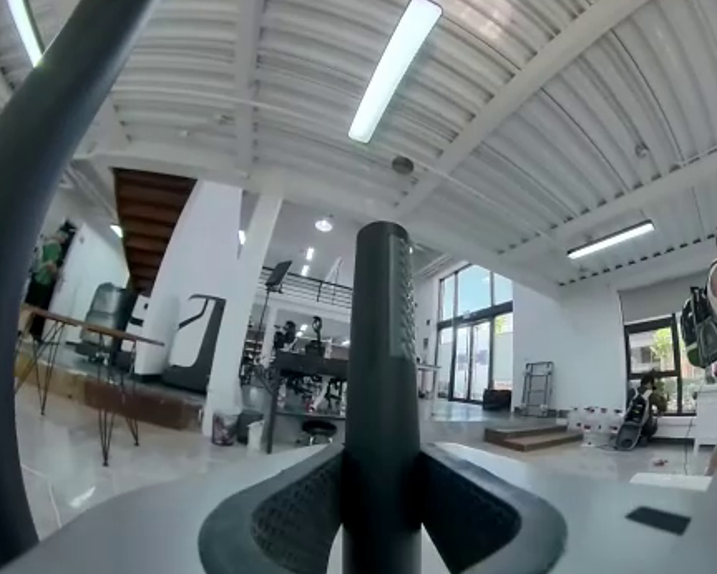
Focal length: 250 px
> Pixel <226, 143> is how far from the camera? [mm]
2563 mm
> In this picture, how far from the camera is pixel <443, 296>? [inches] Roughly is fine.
287 in
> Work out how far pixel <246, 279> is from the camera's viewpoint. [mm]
2480 mm
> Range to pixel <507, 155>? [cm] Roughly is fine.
215 cm
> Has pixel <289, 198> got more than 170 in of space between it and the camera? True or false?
false
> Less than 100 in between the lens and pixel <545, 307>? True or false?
false
